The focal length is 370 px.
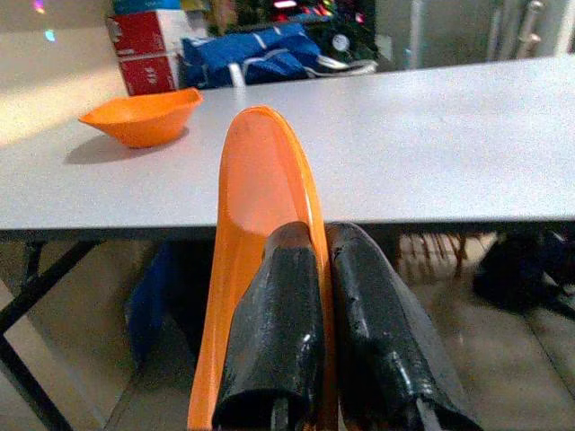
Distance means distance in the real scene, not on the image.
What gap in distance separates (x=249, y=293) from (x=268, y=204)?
108 mm

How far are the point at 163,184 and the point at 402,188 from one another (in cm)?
26.7

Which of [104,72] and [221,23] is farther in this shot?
[221,23]

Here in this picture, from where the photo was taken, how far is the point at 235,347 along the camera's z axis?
6.1 cm

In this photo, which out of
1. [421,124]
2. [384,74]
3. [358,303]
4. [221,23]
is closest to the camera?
[358,303]

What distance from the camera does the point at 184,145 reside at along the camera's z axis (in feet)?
1.806

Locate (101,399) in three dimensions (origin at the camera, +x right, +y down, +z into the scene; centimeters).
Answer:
(-45.2, 45.8, 87.9)

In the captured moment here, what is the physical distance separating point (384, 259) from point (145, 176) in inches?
17.14

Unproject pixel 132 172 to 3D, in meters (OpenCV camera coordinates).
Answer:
(-0.205, -0.051, 0.477)

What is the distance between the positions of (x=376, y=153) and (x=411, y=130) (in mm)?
92

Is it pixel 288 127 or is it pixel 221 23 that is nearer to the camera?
pixel 288 127

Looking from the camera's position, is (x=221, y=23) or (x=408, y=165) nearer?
(x=408, y=165)

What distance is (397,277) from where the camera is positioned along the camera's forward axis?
0.235 feet

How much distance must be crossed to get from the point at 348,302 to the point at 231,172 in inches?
6.13

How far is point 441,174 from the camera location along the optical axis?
359 mm

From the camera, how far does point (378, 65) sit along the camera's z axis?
1.002 metres

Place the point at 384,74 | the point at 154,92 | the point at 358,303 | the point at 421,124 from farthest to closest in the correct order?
the point at 154,92, the point at 384,74, the point at 421,124, the point at 358,303

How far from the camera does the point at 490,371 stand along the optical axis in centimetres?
89.1

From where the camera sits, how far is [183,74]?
1030 mm

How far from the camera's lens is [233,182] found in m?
0.211

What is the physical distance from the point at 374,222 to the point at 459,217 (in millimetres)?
70

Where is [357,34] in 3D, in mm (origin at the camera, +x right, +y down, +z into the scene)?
(223, -568, 1155)

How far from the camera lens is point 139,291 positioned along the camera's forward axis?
39.77 inches
